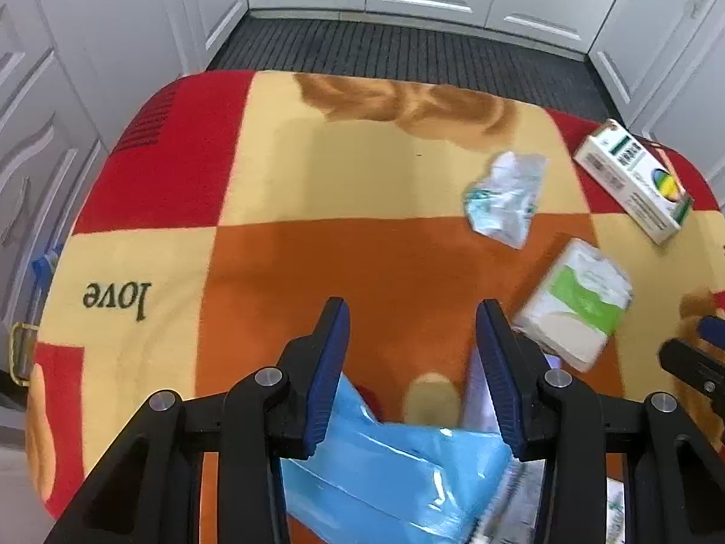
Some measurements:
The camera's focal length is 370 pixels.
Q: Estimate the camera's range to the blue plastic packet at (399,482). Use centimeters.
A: roughly 12 centimeters
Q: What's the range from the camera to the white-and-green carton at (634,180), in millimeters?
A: roughly 242 millimeters
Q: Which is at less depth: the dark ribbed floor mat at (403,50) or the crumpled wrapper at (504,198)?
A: the crumpled wrapper
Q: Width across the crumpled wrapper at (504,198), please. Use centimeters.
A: roughly 4 centimeters
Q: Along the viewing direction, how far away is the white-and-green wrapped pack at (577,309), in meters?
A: roughly 0.19 meters
